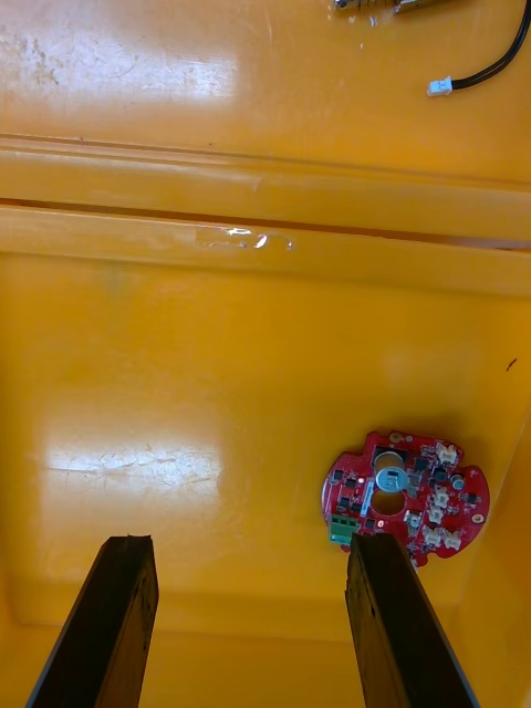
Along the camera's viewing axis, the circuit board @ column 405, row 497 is 24.0 centimeters out.
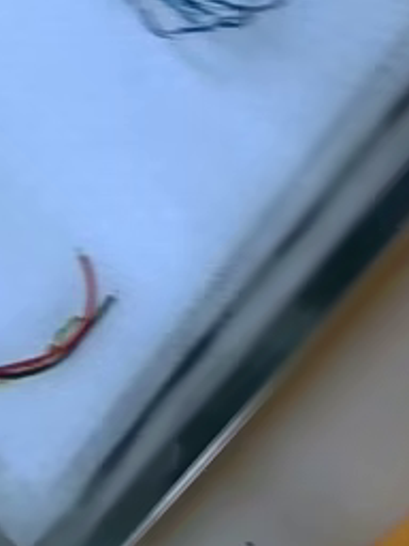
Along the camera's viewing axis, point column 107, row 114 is 21.9 centimeters out.
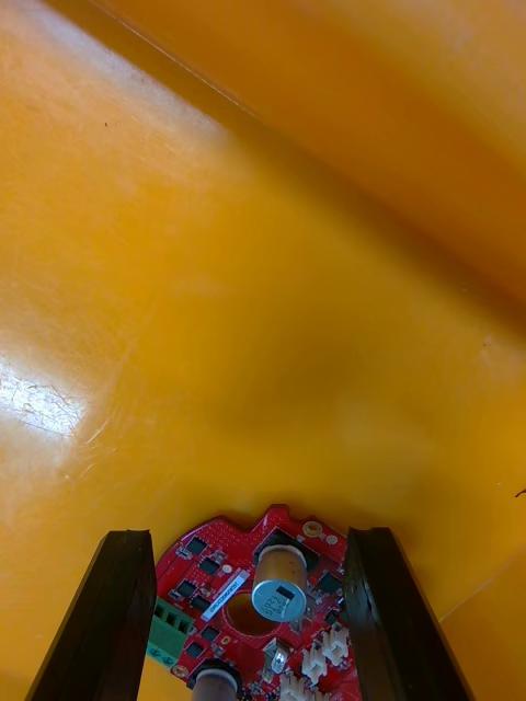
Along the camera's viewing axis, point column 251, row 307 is 11.5 centimeters out.
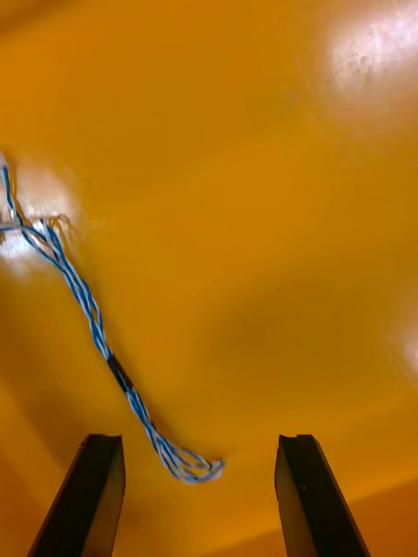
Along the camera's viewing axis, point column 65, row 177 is 14.0 centimeters out.
